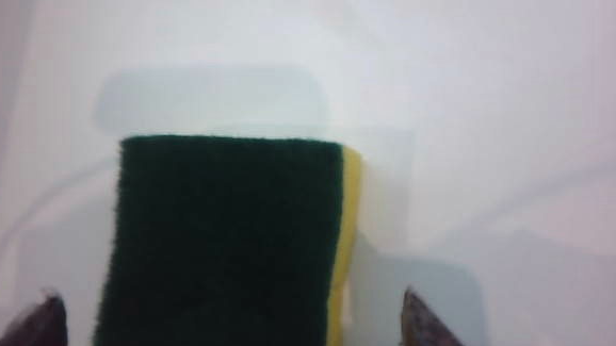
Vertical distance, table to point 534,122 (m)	0.000
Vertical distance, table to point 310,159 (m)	0.029
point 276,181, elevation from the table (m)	0.030
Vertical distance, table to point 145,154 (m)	0.030
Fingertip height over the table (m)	0.062
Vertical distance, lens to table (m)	0.156
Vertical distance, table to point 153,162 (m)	0.030
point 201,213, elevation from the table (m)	0.029
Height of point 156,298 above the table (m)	0.028
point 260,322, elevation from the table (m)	0.029
